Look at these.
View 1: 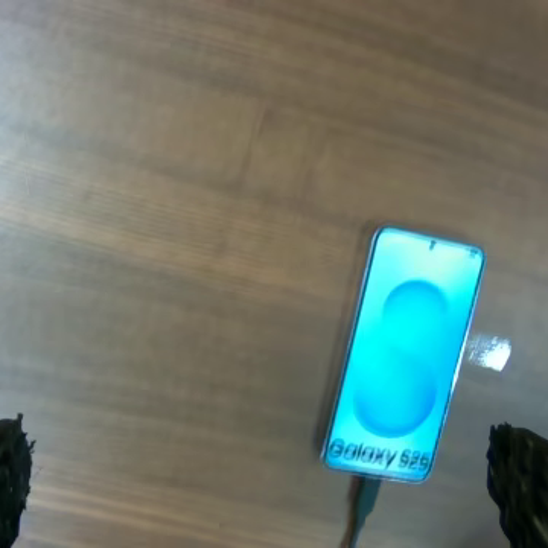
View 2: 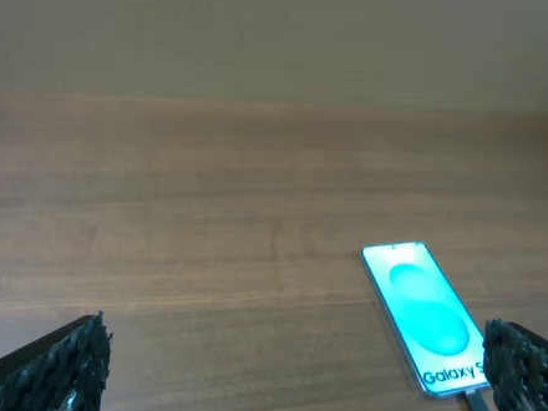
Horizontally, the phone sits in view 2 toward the right.
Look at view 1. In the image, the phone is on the right.
